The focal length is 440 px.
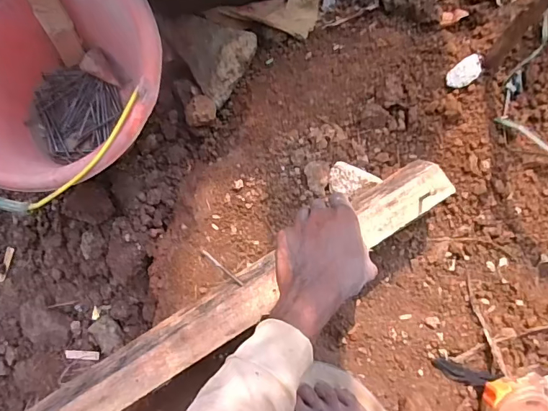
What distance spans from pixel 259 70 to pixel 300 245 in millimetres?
359

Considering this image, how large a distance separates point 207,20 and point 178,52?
62 millimetres

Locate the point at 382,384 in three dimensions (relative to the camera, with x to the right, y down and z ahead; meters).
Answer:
(0.131, 0.220, 0.539)

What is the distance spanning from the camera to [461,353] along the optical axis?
54.2cm

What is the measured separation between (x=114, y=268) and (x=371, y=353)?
394 millimetres

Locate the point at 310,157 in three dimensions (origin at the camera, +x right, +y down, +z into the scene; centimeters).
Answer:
(4.6, -6.2, 59.6)

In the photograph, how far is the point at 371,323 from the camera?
55.2cm

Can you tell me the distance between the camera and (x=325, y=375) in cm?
52.2

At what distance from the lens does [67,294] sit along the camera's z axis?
2.222ft

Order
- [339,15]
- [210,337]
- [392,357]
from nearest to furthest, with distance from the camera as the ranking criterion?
[210,337] < [392,357] < [339,15]

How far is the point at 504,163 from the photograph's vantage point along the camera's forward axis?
579mm

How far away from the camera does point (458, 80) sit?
58.5cm

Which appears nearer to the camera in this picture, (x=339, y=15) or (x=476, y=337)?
(x=476, y=337)

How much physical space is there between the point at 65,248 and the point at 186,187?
0.227 m

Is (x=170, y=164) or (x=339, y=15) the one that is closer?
(x=170, y=164)

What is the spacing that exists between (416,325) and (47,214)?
58.8 cm

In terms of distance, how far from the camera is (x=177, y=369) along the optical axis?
1.439ft

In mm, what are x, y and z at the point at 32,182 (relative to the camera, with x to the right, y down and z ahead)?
(-285, -27, 497)

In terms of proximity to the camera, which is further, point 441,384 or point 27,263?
point 27,263

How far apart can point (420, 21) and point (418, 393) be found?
1.812 feet

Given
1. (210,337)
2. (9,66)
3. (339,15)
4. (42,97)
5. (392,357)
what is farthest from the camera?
(339,15)

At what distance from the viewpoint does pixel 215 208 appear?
0.589 metres

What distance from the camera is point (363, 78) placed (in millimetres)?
623
